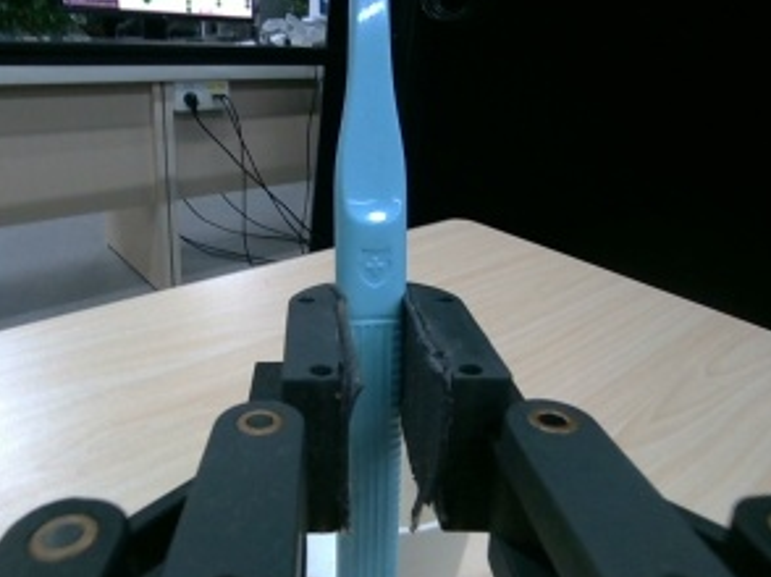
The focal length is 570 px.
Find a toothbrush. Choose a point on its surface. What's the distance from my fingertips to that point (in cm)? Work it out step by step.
Where the fingertips would meet: pixel (373, 329), depth ≈ 11.4 cm
Toothbrush: pixel (368, 203), depth ≈ 9.5 cm
Ahead = object depth - fingertip depth = 9.5 - 11.4 = -1.9 cm
Right of the fingertips ≈ -0.2 cm
Down from the fingertips ≈ -2.2 cm
Distance = √(ahead² + right² + down²) = √((-1.9)² + (-0.2)² + (-2.2)²) = 2.9 cm
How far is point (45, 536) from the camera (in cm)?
5.6
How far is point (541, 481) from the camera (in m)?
0.06
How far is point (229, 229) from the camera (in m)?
2.06
